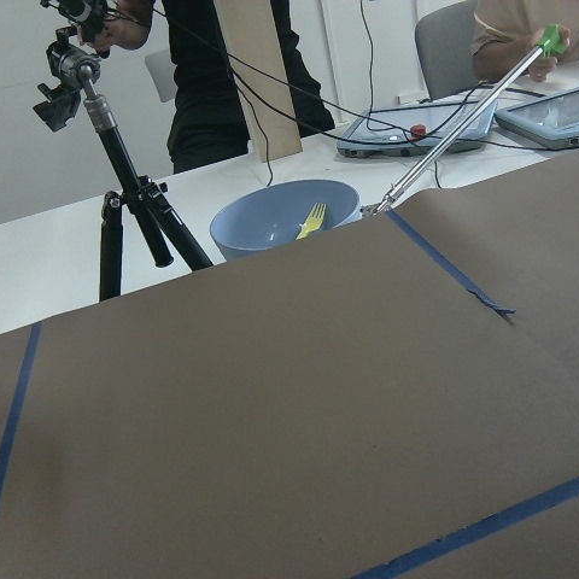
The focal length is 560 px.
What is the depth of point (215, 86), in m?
1.41
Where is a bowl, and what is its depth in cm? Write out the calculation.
Position in the image: (261, 222)
Edge pixels: (212, 236), (353, 189)
Span in pixels = √((353 − 212)² + (236 − 189)²) = 149 px
Real span ≈ 19.1 cm
Distance = focal length × real span / span in pixels = 560 × 19.1 / 149 = 71.8 cm
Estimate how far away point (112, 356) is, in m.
0.50
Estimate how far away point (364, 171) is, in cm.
102.4
